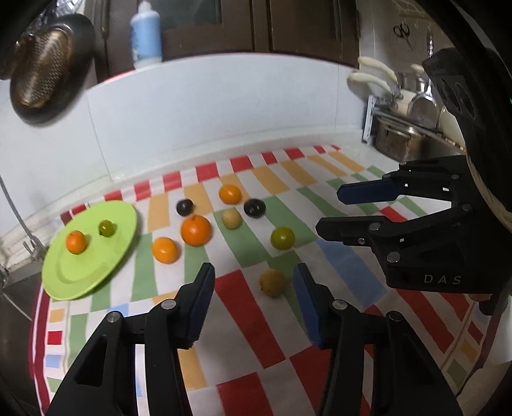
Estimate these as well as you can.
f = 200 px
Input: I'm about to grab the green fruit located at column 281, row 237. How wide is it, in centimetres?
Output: 2.9
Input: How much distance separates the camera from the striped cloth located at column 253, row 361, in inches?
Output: 5.3
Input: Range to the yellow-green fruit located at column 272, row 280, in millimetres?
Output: 178
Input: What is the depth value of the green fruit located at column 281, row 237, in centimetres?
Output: 22.6
